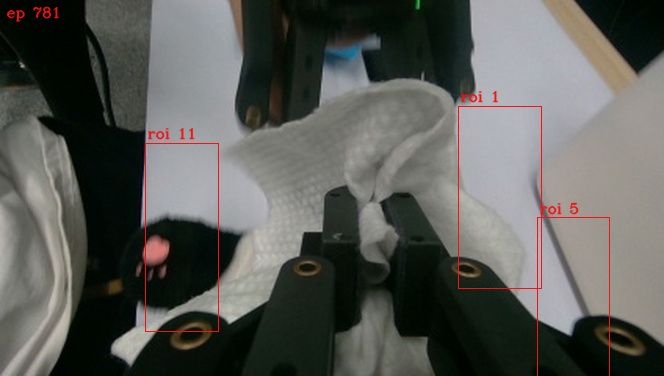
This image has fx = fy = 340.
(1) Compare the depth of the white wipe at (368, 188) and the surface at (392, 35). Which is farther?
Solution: The surface at (392, 35).
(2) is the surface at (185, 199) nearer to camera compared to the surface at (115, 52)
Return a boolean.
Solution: True
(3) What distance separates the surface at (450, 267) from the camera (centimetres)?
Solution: 6.9 cm.
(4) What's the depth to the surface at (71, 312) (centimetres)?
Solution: 27.6 cm.
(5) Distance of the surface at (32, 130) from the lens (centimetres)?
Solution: 32.3 cm.
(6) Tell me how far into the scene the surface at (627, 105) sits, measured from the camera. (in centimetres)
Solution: 22.1 cm.
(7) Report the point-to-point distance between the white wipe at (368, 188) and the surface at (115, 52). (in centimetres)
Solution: 148.5 cm.
